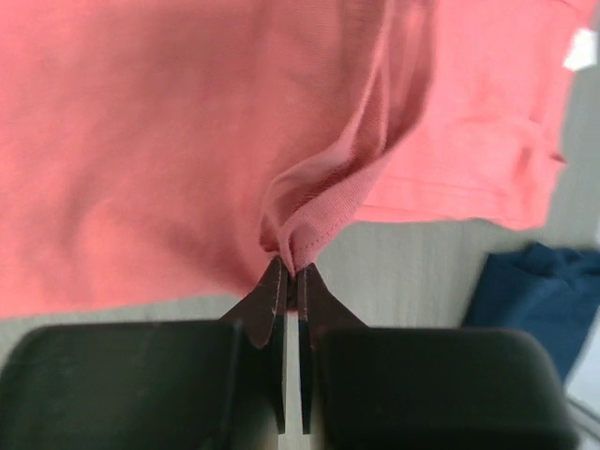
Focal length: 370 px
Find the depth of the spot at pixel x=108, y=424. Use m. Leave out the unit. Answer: 0.029
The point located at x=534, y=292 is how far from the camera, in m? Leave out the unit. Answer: 0.320
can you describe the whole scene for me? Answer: a black two-fingered gripper is pinching the edge of a coral-pink piece of fabric that looks like a garment, spread over a grey surface. part of the fabric is bunched up where it's being held. a folded dark blue cloth lies off to the right, and there's a small white patch near the top right.
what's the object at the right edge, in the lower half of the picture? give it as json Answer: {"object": "folded dark blue cloth"}
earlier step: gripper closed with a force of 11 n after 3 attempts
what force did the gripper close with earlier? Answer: 11 n
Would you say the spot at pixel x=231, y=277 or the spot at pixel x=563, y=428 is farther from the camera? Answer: spot at pixel x=231, y=277
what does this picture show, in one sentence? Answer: a black gripper holding a bunched edge of a coral-pink cloth over a grey surface, with a dark blue cloth nearby.
